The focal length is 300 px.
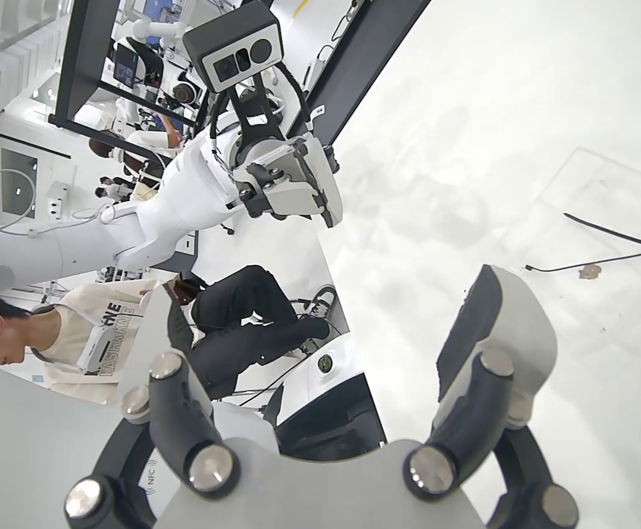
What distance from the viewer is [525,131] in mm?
255

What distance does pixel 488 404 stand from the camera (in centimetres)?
6.9

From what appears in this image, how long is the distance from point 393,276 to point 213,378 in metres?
0.818

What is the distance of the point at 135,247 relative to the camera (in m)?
0.432

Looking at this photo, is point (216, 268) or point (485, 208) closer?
point (485, 208)

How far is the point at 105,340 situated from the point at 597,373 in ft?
4.001

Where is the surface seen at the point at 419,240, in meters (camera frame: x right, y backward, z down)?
(0.109, -0.335, -0.025)

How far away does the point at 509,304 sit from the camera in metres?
0.082

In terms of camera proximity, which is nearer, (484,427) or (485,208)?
(484,427)

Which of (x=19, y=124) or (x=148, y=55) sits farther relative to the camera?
(x=19, y=124)

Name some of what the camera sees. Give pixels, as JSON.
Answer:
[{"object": "clear plastic tray", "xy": [613, 187]}]

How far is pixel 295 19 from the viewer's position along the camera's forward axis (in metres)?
2.649

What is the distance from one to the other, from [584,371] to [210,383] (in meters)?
0.989

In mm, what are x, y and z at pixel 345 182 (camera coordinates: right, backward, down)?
(34, -474, -130)

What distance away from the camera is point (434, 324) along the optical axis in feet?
0.985

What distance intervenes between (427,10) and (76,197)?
16.417 feet

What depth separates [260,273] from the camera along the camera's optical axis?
1047mm

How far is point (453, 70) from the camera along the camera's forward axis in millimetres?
334
